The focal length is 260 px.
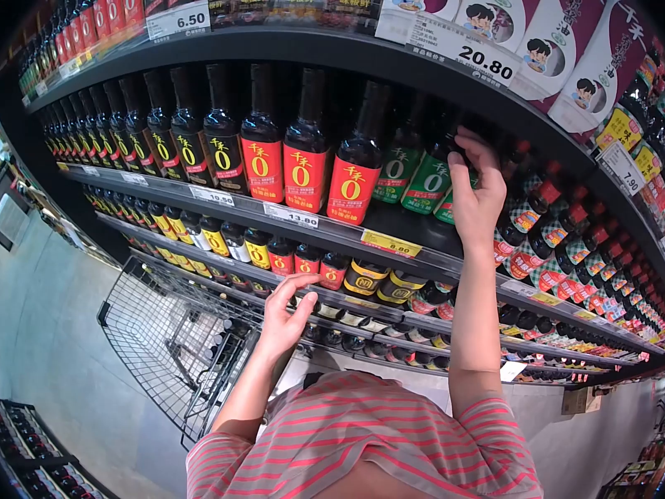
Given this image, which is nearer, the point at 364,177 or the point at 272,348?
the point at 364,177

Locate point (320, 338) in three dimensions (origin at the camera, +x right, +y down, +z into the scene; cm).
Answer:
(-5.6, 42.4, 116.3)

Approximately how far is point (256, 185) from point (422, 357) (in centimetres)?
106.4

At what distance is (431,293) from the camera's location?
1.843 feet

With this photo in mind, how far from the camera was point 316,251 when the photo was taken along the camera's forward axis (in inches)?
21.29

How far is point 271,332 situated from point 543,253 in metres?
0.467

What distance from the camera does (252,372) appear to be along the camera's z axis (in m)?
0.350

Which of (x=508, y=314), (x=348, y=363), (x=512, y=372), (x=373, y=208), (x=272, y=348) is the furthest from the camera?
(x=348, y=363)

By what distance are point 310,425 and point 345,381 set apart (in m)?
0.166

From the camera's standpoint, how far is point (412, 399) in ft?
0.936

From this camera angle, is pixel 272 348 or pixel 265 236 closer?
pixel 272 348

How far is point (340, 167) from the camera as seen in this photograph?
0.307 metres

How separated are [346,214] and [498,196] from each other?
21.5 cm

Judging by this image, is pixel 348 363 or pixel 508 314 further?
pixel 348 363

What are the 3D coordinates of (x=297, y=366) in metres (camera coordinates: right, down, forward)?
(-0.189, 0.627, 1.262)

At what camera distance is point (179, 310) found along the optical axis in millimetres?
956

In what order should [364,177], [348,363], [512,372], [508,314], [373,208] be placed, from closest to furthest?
[364,177]
[373,208]
[508,314]
[512,372]
[348,363]

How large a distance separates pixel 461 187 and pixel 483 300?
0.152 m

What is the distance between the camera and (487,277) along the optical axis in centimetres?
28.0

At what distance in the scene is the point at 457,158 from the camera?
262 millimetres

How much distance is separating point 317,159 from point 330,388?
349mm

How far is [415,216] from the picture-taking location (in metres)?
0.448

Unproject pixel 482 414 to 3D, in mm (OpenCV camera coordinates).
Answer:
(183, 198, 221)
